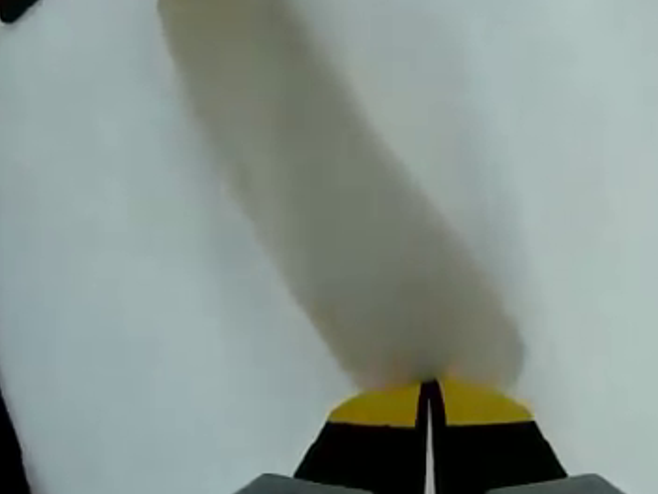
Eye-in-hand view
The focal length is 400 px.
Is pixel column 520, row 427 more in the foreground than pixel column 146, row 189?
yes
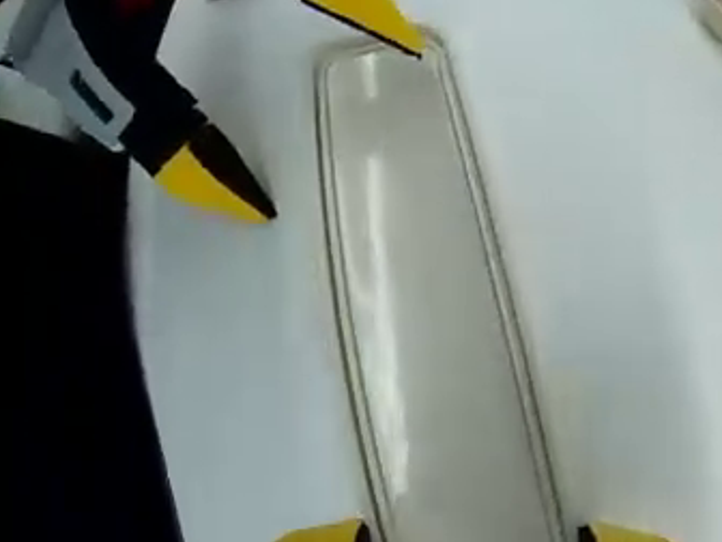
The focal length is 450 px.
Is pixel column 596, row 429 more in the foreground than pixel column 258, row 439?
yes
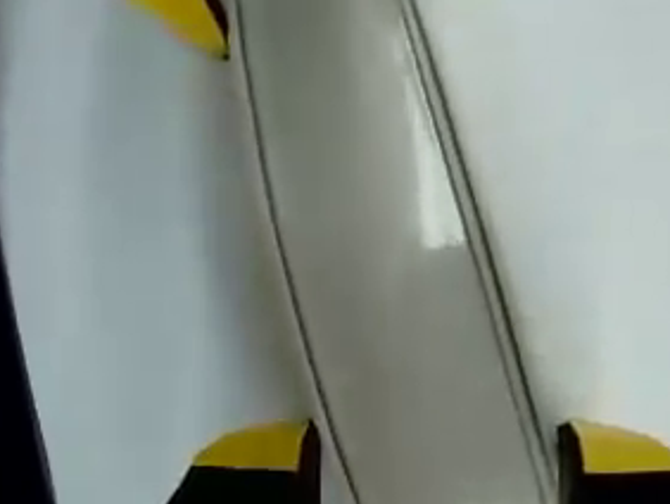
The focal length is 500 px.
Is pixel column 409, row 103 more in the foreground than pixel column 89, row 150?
yes
